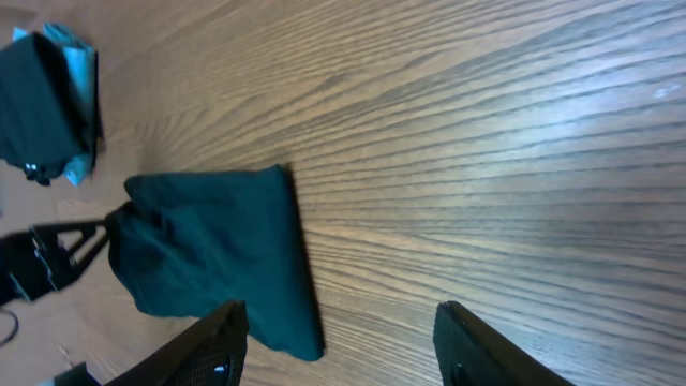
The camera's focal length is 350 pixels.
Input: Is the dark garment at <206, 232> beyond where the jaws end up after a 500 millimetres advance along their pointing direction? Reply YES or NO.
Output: NO
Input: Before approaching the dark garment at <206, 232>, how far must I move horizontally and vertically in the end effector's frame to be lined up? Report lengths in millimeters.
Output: left 132, down 106
